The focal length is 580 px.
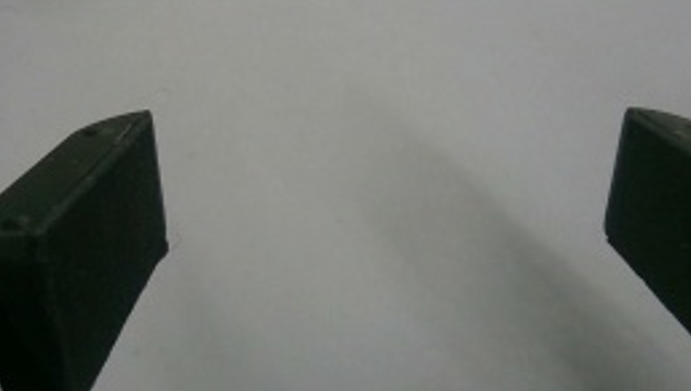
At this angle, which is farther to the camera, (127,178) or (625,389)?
(625,389)

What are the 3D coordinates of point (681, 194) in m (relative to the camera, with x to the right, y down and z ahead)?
(0.049, 0.000, 0.085)

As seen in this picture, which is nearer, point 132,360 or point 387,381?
point 387,381

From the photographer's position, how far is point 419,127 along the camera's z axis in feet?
0.540

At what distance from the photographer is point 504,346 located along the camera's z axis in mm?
133

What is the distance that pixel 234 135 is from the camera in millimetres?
184

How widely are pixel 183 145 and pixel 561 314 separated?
12.3 cm

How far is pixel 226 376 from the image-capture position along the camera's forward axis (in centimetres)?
15.1

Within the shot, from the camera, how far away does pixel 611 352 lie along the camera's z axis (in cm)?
12.6

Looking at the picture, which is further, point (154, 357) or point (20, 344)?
point (154, 357)

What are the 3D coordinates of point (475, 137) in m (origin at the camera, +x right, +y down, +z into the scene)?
(0.035, -0.016, 0.158)

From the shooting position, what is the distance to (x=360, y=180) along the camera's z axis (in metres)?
0.163

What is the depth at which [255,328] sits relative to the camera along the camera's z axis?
6.06 inches

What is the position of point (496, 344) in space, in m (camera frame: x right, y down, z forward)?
(0.034, 0.033, 0.134)

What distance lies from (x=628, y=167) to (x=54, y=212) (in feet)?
0.285

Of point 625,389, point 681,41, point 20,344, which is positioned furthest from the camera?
point 681,41

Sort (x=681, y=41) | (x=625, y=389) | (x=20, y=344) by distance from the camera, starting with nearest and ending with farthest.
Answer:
1. (x=20, y=344)
2. (x=625, y=389)
3. (x=681, y=41)

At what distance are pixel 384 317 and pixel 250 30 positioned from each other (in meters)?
0.114

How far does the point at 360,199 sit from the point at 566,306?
0.192 feet

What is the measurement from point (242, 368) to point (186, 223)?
0.048 meters

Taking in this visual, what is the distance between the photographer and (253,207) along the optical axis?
0.170 meters

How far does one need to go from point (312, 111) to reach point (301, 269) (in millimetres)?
51

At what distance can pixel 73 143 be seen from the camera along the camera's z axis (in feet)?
0.290
